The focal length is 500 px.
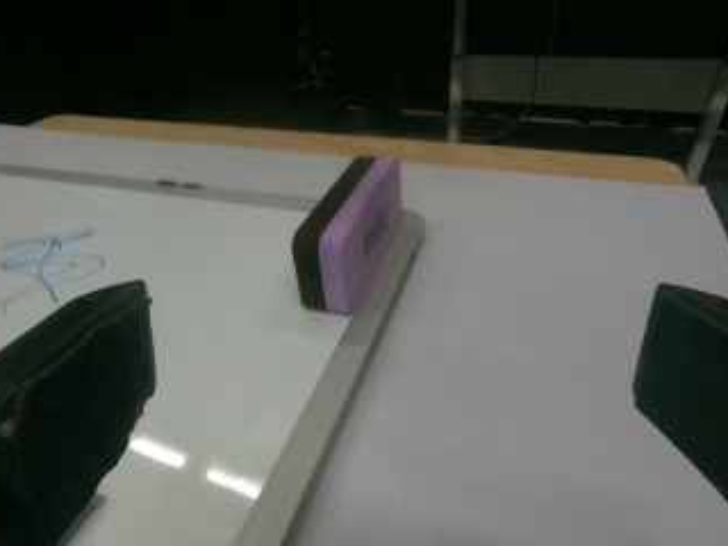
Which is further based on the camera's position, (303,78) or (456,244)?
(303,78)

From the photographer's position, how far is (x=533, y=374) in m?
0.248

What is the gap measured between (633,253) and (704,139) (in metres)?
1.531

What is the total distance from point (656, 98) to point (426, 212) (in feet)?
4.988

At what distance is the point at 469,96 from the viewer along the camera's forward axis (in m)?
1.723

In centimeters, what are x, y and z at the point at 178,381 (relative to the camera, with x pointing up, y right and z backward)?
(-5.4, -9.3, -24.4)

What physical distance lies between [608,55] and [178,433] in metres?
1.711

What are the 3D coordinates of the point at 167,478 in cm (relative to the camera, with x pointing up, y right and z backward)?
(-8.6, -8.2, -20.2)

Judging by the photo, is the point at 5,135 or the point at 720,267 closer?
the point at 720,267

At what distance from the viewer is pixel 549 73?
159.6 centimetres

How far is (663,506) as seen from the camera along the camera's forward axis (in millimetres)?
193

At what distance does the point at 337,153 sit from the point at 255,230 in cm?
20.6

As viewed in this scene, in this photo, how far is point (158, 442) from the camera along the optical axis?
216 millimetres

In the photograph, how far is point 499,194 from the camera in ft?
1.303

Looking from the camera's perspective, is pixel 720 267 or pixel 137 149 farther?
pixel 137 149

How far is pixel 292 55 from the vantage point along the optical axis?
186.9cm

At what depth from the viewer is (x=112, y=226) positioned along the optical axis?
0.368 meters
